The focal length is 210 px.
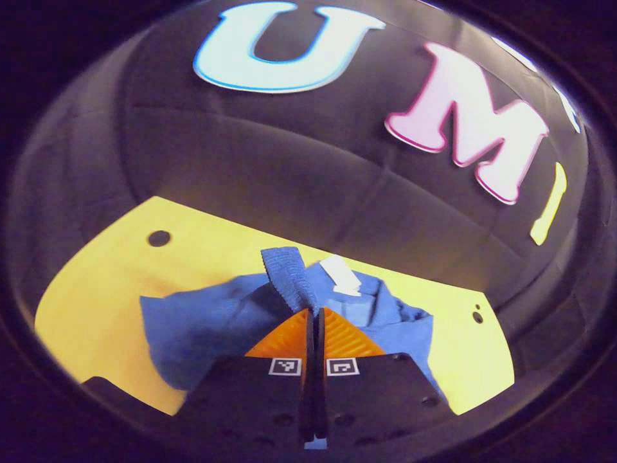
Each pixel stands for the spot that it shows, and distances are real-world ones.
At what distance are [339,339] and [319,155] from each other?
11.73 inches

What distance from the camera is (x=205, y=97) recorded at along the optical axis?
9.78 inches

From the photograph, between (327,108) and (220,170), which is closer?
(327,108)

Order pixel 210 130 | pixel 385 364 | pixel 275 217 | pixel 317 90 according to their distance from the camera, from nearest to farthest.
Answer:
pixel 385 364 < pixel 317 90 < pixel 210 130 < pixel 275 217

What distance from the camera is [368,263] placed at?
0.455 metres

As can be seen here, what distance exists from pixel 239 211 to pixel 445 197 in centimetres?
40.9

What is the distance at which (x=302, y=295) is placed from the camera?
0.492ft

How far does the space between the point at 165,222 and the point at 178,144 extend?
18.2cm

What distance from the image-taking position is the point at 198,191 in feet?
1.262

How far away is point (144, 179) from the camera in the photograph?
1.246ft

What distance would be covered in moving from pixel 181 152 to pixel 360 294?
46.1 cm

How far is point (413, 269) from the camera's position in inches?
17.73

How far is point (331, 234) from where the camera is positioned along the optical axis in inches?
16.32

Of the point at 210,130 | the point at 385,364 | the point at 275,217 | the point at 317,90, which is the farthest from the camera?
the point at 275,217

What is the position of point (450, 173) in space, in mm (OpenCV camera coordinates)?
(252, -119, 291)

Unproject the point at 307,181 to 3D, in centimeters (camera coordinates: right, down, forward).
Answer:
(-0.2, -9.9, 34.4)

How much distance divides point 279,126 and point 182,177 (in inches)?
9.58

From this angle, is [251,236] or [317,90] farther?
[251,236]

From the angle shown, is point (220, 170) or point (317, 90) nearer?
point (317, 90)

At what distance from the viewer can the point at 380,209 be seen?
365 mm

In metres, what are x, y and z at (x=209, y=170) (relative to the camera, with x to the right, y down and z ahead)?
(-0.190, -0.133, 0.348)

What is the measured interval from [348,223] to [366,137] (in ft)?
0.614

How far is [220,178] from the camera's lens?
35.8 cm
